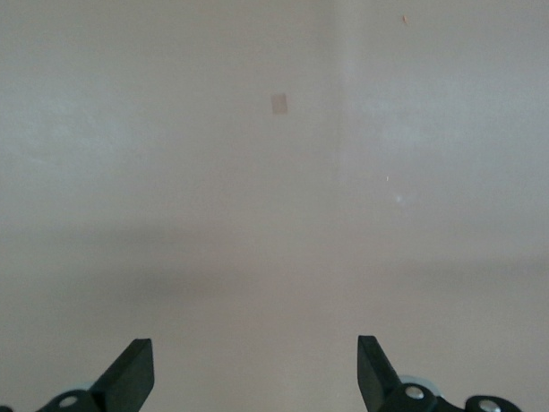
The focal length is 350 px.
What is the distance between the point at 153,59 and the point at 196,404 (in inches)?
22.93

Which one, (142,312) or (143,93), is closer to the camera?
(143,93)

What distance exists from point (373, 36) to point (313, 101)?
0.441 ft

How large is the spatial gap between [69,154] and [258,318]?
15.99 inches

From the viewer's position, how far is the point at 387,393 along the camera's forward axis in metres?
0.110

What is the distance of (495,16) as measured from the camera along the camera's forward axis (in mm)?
531

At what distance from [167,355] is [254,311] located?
0.171m

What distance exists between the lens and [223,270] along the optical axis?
577 millimetres

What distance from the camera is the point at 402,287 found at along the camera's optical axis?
58.0 centimetres

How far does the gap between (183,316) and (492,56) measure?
2.139 feet

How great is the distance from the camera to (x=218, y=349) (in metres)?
0.593

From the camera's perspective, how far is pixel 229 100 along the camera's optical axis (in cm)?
54.6

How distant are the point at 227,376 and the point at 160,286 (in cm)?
19.7

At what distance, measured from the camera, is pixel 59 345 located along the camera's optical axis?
59.1cm

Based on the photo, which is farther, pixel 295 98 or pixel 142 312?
pixel 142 312

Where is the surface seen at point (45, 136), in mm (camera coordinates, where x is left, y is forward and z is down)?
(362, 551, -110)

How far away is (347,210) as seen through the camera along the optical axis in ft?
1.854

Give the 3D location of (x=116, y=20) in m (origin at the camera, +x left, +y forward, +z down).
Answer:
(0.239, 0.532, -0.282)

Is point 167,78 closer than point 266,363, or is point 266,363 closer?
point 167,78

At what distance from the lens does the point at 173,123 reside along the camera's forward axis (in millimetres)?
549

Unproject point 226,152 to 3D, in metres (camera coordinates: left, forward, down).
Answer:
(0.077, 0.555, -0.084)
